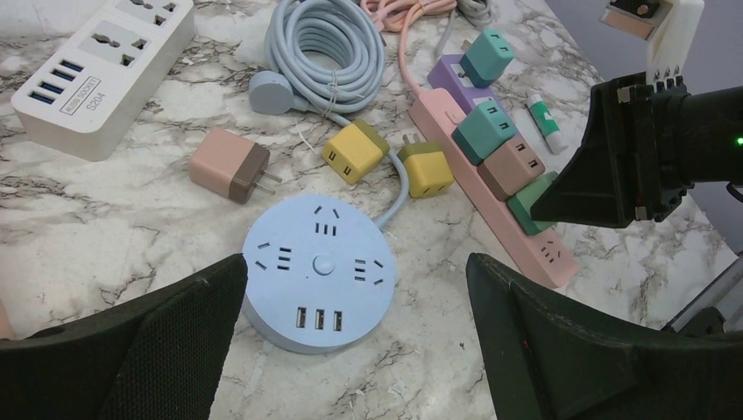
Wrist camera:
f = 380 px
Input: Rotate this picture by 180°. Which side is the white power strip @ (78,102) on relative to the green cube @ (486,129), right or left?
Output: right
Input: Seen from the camera, is the motion left or right when the hand shifts sideways from where the white power strip is to where the green cube @ (486,129) is?
Output: right
Input: To centre the brown adapter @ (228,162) in the photo, should the camera be panned left or right?
Output: left
Input: Suppose a toy car drives from the brown adapter straight to the photo's left side. Does it have to cross the middle of the photo?
Output: no
